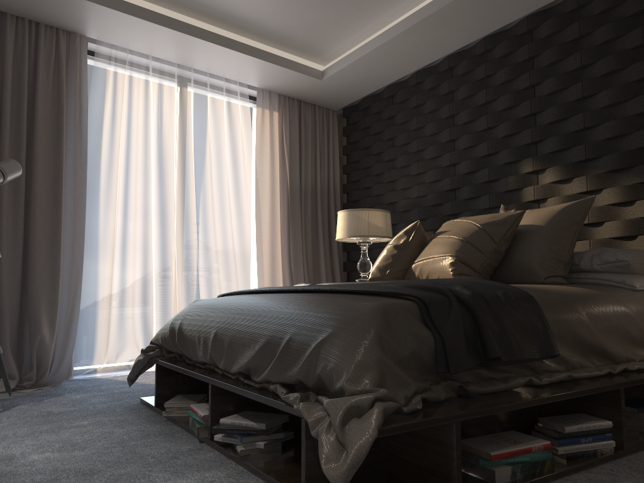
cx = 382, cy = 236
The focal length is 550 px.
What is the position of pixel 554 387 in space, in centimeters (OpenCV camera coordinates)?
(59, 52, 190)

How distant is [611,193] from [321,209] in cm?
297

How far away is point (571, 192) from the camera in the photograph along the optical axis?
3511 mm

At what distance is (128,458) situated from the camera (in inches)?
79.7

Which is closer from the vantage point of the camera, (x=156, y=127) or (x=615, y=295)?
(x=615, y=295)

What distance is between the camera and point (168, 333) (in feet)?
9.27

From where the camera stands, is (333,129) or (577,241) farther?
(333,129)

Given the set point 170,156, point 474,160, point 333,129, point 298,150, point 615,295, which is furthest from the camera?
point 333,129

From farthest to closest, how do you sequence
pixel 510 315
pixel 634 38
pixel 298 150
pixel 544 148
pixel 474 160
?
pixel 298 150
pixel 474 160
pixel 544 148
pixel 634 38
pixel 510 315

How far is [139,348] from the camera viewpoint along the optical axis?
14.0 ft

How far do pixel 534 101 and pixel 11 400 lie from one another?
369cm

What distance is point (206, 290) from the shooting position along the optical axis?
15.4 feet

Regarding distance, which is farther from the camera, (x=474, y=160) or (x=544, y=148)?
(x=474, y=160)

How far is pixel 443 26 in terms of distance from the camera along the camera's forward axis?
4.01 metres

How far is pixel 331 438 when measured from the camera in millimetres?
1362

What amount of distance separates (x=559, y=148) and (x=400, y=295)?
219cm

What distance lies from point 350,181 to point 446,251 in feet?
9.35

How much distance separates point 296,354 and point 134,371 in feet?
5.54

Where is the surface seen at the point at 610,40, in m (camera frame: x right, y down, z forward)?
(1.38, -1.18, 3.35)

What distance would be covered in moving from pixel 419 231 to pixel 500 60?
171 cm

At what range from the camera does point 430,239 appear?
3.11m

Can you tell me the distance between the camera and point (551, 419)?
2.01 m

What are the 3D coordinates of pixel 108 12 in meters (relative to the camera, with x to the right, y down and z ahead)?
(-1.86, -1.52, 3.75)
